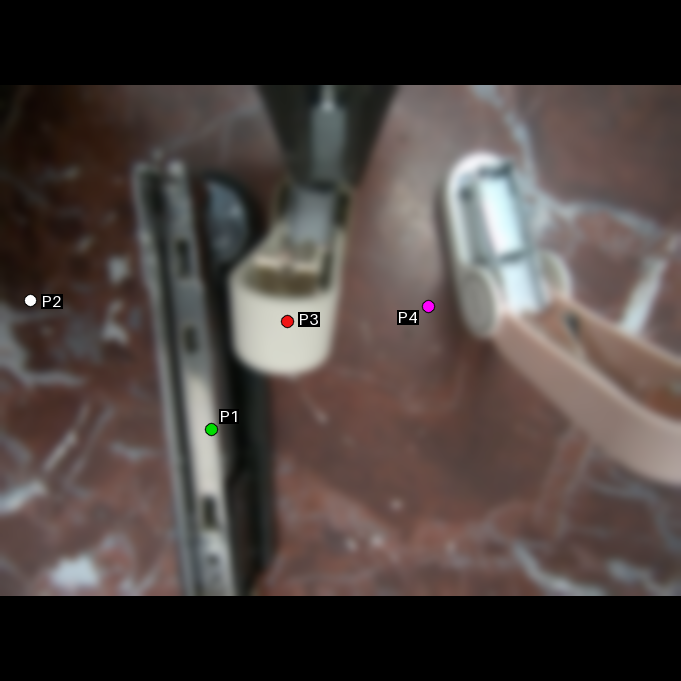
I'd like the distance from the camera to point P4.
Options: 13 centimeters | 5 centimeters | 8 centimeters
13 centimeters
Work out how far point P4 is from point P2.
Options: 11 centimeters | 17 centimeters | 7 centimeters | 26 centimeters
17 centimeters
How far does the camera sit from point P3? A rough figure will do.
5 centimeters
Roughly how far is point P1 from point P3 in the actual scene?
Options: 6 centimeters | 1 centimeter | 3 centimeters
6 centimeters
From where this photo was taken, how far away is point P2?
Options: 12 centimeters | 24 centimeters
12 centimeters
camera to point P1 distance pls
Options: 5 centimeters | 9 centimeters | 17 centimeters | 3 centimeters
9 centimeters
